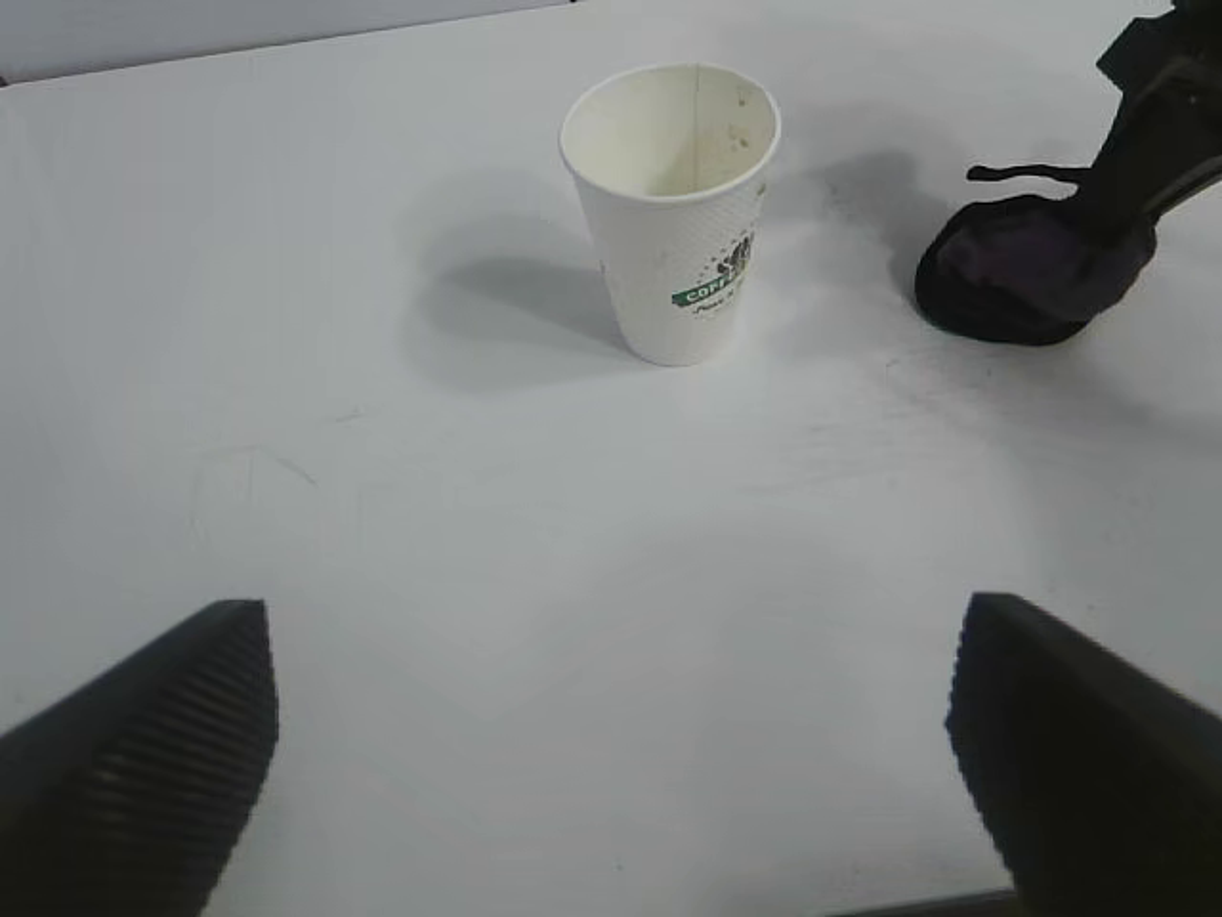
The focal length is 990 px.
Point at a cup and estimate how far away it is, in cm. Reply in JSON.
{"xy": [669, 148], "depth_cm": 47.0}
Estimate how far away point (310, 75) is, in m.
0.67
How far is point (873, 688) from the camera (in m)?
0.38
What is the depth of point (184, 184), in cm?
60.4
